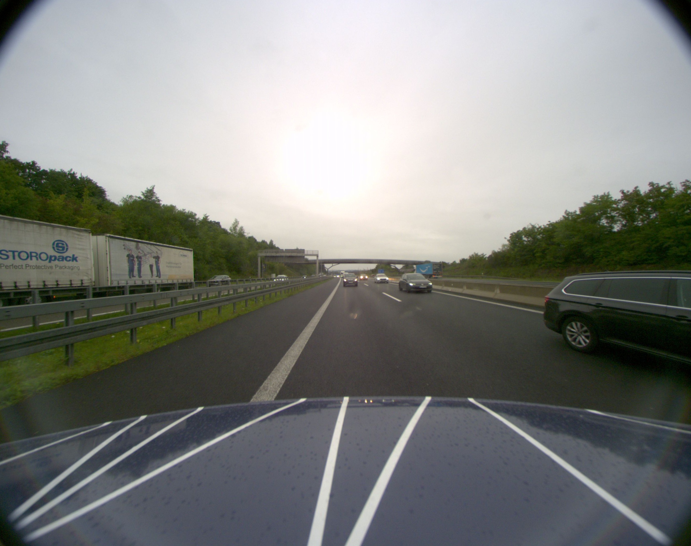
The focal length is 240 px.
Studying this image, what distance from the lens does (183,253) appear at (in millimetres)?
21051

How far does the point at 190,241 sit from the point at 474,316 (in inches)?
1722

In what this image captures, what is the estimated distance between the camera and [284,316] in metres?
9.99

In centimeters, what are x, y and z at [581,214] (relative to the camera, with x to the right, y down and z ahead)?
(3134, -812, 3235)

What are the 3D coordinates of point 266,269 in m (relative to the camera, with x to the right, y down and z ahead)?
(-23.93, -1.69, 72.53)

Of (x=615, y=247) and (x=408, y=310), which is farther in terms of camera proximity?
(x=615, y=247)

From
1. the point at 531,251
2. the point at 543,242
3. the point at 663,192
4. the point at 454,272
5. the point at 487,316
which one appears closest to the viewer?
the point at 487,316

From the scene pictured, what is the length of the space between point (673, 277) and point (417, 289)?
82.4 feet

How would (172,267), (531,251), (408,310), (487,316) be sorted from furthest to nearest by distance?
(531,251), (172,267), (408,310), (487,316)

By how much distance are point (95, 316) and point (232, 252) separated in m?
57.5

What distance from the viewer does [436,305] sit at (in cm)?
1188

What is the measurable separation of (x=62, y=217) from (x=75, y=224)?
176 cm

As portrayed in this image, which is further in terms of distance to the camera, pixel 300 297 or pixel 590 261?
pixel 590 261

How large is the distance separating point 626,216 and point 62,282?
53.8m

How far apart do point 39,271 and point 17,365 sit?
12086 mm

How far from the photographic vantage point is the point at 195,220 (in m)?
44.0

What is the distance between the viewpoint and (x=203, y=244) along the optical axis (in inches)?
1718

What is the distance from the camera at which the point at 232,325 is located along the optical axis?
8.32m

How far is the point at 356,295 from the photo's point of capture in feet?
59.1

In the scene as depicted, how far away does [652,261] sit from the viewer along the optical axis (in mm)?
25237

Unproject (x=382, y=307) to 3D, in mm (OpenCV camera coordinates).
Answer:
(1714, 1536, 11745)

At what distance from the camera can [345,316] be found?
31.3 feet

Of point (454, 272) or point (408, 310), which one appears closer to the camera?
point (408, 310)
